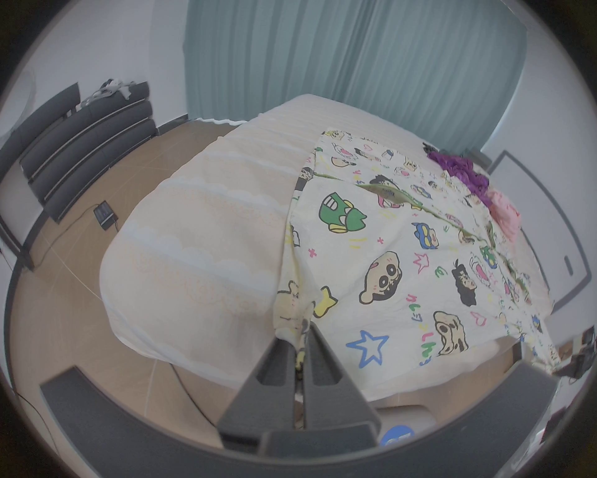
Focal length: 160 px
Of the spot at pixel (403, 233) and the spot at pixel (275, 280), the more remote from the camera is the spot at pixel (403, 233).
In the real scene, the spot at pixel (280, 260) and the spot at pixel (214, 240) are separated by 5cm, point to point.
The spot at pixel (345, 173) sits 22cm from the camera.
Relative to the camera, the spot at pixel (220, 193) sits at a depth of 15cm.
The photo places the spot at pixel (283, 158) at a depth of 22cm.
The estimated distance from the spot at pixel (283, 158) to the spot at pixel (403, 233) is 19cm.
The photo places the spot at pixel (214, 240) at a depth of 12cm.
